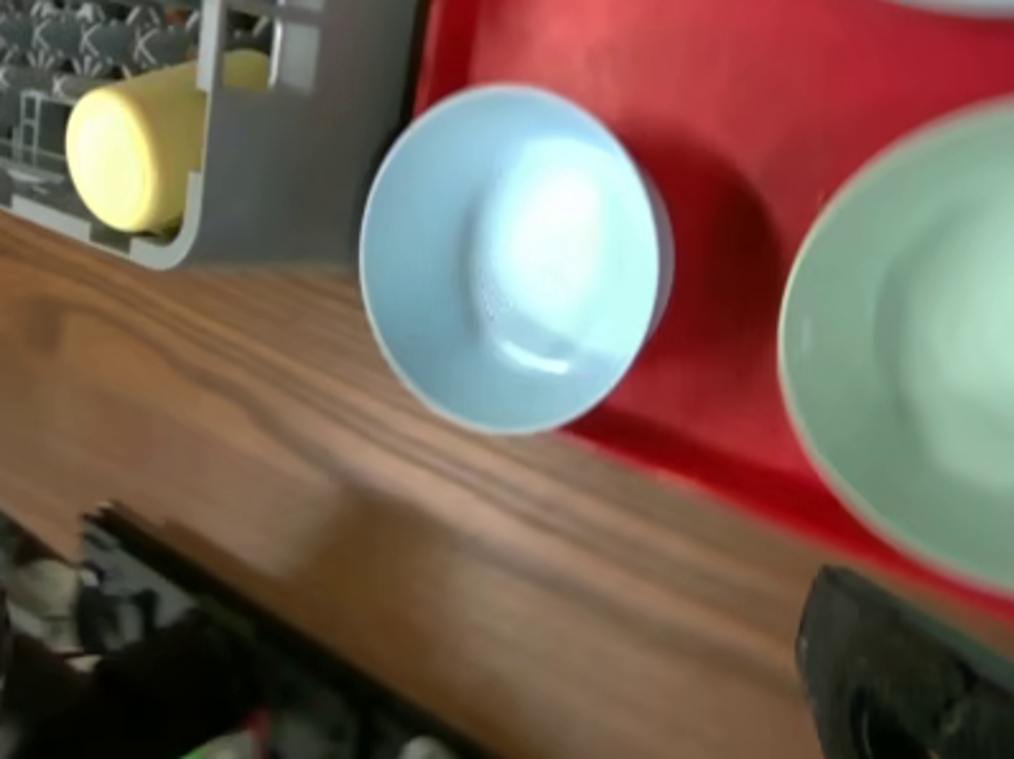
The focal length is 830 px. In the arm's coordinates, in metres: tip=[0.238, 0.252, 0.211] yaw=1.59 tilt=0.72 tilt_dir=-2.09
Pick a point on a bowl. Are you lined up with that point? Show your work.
Bowl: at (1002, 324)
Spot straight below the gripper: (771, 383)
Gap right in the picture ~ 0.052 m
Gap up in the picture ~ 0.016 m
Picture right, in the arm's axes = (cos(yaw), sin(yaw)) = (cos(1.59), sin(1.59)) = (-0.019, 1.000)
Picture up, in the arm's axes = (-sin(yaw), cos(yaw)) = (-1.000, -0.019)
Move = gap right * picture right + gap up * picture up = 0.052 * (-0.019, 1.000) + 0.016 * (-1.000, -0.019) = (-0.017, 0.052) m
New position = tip + move = (0.238, 0.252) + (-0.017, 0.052) = (0.221, 0.304) m
Distance to move = sqrt((-0.017)**2 + 0.052**2) = 0.055 m
Lined up (within 0.02 m)? 0.055 >= 0.02, so no
